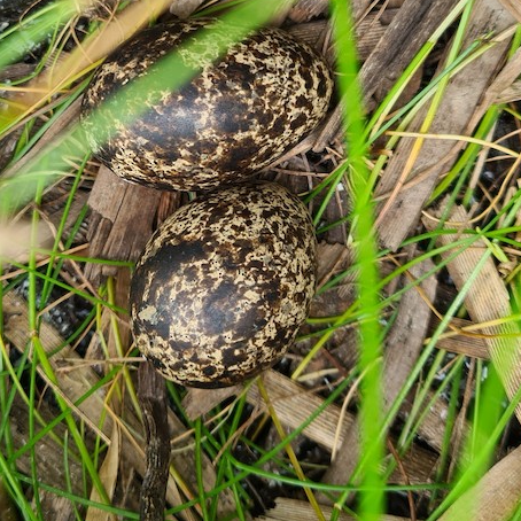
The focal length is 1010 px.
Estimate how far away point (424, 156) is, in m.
0.156
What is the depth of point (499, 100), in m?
0.151
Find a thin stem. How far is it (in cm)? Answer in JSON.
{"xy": [152, 515], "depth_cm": 14.8}
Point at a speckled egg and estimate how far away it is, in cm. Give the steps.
Position in the image: (202, 103)
Edges: (87, 117), (329, 84)
Apparent size = √((329 − 87)² + (117 − 84)²) = 244 px
Real size ≈ 3.5 cm
Depth = focal length × real size ÷ apparent size = 1010 × 3.5 ÷ 244 = 14.5 cm
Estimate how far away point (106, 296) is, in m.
0.166
